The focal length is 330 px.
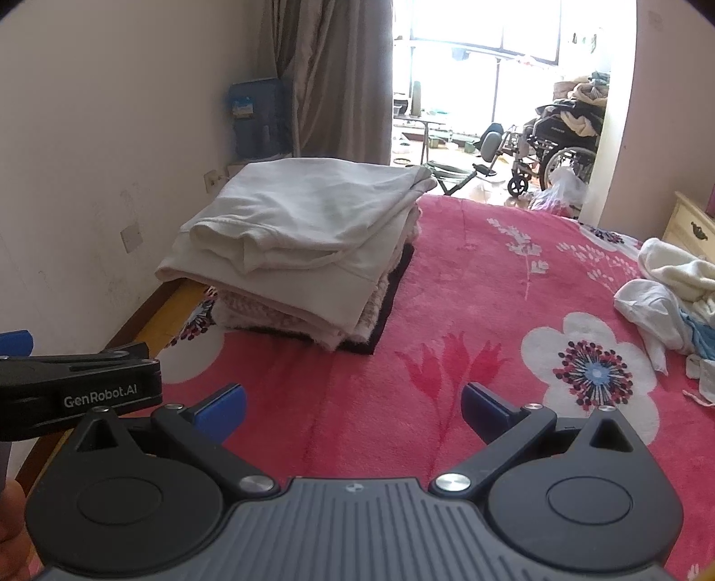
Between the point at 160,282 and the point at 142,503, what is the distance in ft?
4.65

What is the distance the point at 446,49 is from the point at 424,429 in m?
3.28

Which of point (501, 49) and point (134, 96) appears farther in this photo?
point (501, 49)

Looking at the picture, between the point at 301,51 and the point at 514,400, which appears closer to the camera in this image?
the point at 514,400

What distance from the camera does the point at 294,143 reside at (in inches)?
61.40

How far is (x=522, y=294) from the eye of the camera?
1.644 ft

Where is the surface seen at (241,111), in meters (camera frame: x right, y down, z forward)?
(-0.535, -0.842, 1.350)

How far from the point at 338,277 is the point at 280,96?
1433 millimetres

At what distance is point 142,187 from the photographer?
1.04m

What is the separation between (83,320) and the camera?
862mm

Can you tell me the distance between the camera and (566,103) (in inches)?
60.75

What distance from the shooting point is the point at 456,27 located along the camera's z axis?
7.580 feet

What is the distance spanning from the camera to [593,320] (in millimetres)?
450

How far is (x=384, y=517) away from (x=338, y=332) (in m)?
0.33

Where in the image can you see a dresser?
(693, 226)

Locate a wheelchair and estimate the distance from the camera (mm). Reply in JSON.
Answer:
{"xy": [557, 144], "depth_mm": 1722}

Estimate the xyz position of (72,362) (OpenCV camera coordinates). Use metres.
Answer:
(-0.124, 0.029, 0.105)

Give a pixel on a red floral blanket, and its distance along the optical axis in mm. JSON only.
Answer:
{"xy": [470, 320], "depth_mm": 453}

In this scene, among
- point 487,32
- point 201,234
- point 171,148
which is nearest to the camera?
point 201,234

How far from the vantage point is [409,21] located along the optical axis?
7.587 feet
